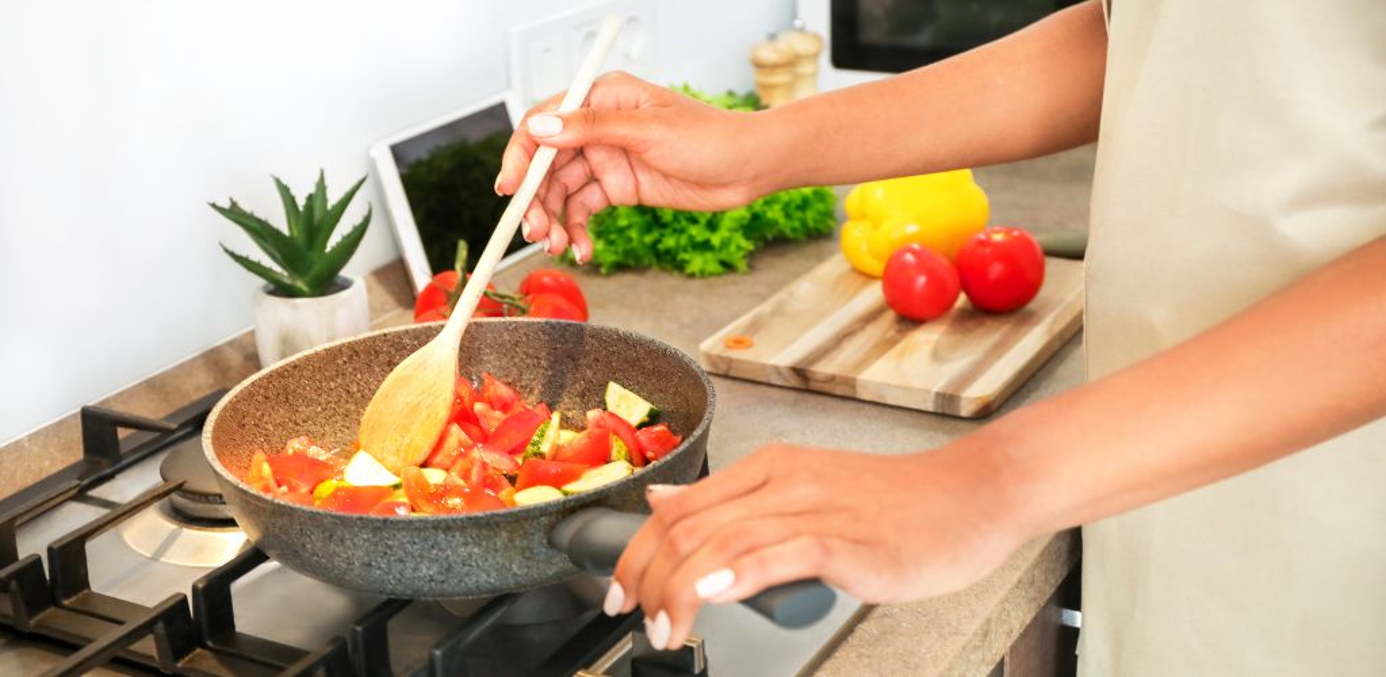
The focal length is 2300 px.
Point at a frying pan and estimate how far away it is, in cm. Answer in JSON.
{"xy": [468, 536], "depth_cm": 108.8}
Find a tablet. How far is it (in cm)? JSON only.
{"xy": [447, 184], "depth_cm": 163.3}
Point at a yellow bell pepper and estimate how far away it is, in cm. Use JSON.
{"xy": [911, 217], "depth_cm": 163.6}
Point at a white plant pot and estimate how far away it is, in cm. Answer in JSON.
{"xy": [307, 320], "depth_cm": 143.7}
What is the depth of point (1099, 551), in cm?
130.3
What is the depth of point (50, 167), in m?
1.364
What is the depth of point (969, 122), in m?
1.320
